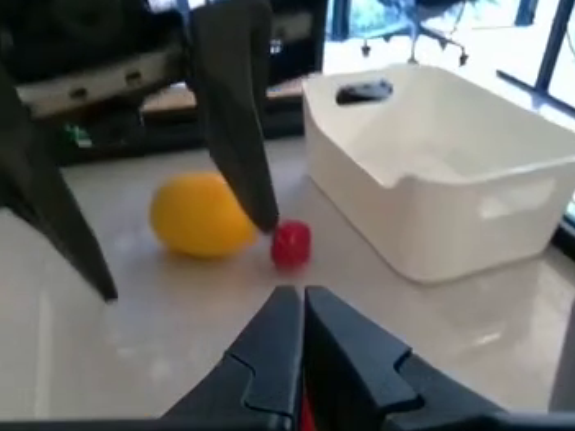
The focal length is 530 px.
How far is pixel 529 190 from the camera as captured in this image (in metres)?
0.333

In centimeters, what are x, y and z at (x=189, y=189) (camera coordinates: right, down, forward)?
(-6.5, -1.7, 34.8)

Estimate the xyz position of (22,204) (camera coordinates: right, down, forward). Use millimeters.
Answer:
(-83, -4, 162)

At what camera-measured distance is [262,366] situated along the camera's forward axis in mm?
69

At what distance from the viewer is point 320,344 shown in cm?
8.4

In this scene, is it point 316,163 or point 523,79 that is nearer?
point 316,163

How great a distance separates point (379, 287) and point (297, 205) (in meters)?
0.111

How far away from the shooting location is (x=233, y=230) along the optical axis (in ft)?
1.139

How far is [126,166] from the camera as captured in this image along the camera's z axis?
48.3cm

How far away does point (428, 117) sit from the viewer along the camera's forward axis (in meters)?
0.490

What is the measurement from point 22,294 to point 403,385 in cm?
32.5

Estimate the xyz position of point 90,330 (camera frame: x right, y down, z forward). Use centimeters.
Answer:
(-11.6, 6.8, 30.8)

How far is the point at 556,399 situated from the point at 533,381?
0.168ft

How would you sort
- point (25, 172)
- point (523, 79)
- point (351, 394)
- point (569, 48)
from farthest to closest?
point (569, 48) → point (523, 79) → point (25, 172) → point (351, 394)

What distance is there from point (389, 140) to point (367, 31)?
3.112 m

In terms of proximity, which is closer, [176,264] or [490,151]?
[176,264]

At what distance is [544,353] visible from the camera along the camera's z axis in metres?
0.306

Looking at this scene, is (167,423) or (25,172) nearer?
(167,423)

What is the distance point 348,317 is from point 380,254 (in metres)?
0.295

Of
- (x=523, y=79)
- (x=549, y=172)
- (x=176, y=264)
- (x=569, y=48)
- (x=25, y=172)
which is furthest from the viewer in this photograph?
(x=569, y=48)

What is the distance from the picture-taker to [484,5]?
391.6cm

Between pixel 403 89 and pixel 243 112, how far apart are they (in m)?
0.345

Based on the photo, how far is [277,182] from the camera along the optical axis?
462 mm
